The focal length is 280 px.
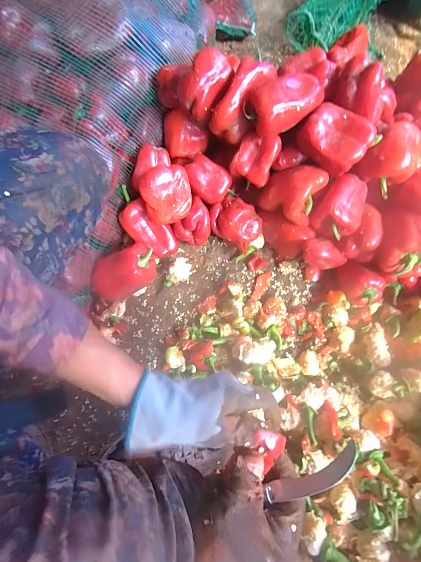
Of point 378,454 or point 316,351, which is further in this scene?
point 316,351

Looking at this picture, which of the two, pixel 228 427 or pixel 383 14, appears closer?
pixel 228 427

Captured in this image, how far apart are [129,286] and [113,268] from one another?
0.126ft

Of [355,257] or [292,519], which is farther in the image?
[355,257]

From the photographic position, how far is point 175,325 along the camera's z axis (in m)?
0.517

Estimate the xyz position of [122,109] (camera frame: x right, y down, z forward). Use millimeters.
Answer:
(-130, -254, 418)

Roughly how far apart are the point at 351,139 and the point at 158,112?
0.298 m

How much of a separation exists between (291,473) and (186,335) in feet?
0.881

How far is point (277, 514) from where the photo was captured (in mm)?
235

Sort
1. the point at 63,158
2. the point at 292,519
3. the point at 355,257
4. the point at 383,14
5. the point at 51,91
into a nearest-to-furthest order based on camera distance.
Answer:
the point at 292,519 → the point at 63,158 → the point at 51,91 → the point at 355,257 → the point at 383,14

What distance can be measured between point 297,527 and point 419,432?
0.266 meters

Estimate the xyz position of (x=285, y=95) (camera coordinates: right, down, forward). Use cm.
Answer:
(9.5, -23.4, 35.5)

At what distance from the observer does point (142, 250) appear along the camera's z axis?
1.559 ft

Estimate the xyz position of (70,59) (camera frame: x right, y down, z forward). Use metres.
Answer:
(-0.173, -0.274, 0.348)

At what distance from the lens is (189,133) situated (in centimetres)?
46.5

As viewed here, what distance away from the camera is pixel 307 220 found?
0.455m

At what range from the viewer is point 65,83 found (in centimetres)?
36.3

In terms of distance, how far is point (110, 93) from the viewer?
1.287ft

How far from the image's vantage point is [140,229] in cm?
49.0

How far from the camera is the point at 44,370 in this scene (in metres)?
0.242

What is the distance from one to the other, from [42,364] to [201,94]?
37.1 centimetres

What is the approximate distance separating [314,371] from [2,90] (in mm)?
592

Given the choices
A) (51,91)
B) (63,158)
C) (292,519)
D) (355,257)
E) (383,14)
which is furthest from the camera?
(383,14)
